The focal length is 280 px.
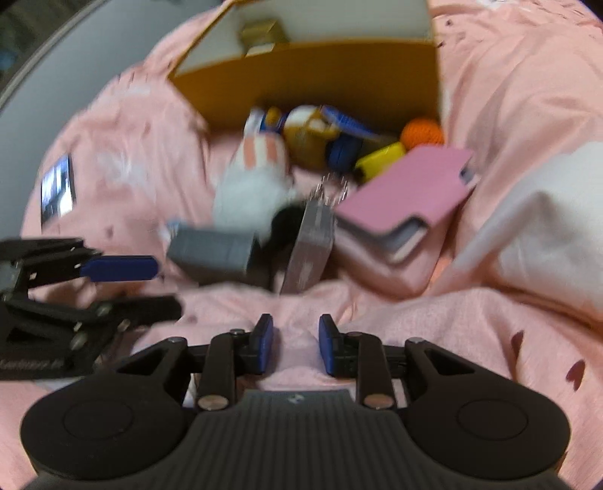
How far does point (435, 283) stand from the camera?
0.583ft

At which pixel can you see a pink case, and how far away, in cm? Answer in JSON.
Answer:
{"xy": [407, 200], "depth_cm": 17.5}

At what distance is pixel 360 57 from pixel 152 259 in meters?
0.232

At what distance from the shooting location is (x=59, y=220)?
0.234 m

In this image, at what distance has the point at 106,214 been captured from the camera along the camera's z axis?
26.7 cm

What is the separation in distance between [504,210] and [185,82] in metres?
0.334

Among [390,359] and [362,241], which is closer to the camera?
[390,359]

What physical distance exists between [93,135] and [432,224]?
0.475 metres

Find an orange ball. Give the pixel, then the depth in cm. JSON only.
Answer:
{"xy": [422, 132], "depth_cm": 22.0}

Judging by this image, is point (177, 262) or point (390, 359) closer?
point (390, 359)

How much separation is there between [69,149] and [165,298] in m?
0.387

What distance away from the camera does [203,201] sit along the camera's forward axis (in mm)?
302

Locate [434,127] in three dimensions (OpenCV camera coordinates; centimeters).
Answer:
(12.5, -11.7, 21.8)

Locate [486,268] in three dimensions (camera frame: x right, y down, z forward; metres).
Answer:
(0.118, 0.008, 0.149)

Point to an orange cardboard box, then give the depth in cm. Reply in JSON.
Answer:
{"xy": [313, 79], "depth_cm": 23.2}

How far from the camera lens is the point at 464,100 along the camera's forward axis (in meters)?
0.199

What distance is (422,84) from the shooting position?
19.7cm

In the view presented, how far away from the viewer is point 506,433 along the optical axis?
39mm

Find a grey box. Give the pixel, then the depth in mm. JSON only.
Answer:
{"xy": [215, 253], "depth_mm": 212}

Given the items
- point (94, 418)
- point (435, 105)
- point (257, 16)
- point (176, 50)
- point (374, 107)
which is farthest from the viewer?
point (176, 50)

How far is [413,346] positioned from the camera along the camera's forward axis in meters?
0.084

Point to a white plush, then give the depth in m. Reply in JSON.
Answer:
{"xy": [253, 189], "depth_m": 0.226}

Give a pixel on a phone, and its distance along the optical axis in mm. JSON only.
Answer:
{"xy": [57, 189], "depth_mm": 290}
